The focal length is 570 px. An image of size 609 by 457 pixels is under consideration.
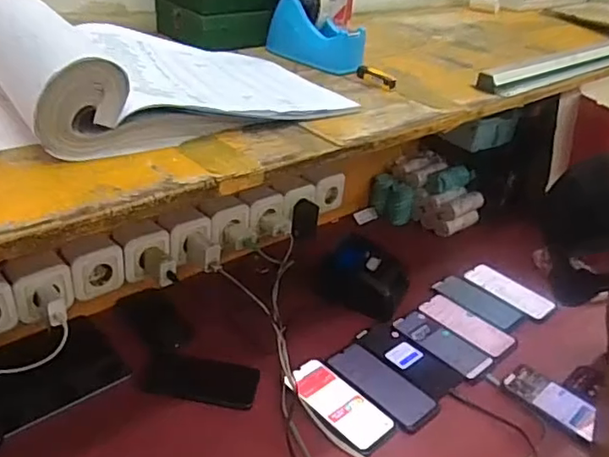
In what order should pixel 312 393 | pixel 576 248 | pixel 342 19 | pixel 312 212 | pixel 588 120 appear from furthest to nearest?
1. pixel 588 120
2. pixel 312 212
3. pixel 342 19
4. pixel 312 393
5. pixel 576 248

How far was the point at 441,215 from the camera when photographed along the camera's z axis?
1276 mm

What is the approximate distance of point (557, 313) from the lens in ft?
3.401

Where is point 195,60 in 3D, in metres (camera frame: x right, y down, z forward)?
(-0.129, -0.199, 0.672)

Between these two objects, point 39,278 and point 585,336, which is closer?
point 39,278

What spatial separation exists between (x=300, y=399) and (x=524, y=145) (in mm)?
862

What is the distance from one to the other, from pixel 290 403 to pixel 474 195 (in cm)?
71.5

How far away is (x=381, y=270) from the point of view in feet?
3.358

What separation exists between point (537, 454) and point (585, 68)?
0.570 meters

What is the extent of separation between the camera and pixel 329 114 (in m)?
0.612

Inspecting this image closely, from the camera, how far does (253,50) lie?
0.809 metres

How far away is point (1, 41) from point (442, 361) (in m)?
0.756

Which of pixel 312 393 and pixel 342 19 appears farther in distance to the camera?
pixel 342 19

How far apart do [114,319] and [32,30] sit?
0.593m

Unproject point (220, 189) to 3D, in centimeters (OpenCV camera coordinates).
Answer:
(-7.0, -3.2, 46.8)

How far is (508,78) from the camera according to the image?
2.493 ft

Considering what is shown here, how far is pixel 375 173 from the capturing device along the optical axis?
129.0 centimetres

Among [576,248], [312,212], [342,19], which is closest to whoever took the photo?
[576,248]

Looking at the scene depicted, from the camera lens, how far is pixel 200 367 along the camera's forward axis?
2.665 ft

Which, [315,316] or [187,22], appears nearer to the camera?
[187,22]

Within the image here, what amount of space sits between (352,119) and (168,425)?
47.2cm

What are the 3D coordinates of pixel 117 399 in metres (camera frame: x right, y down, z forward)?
(-0.251, 0.229, 0.754)

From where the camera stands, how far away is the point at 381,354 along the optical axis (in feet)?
3.031
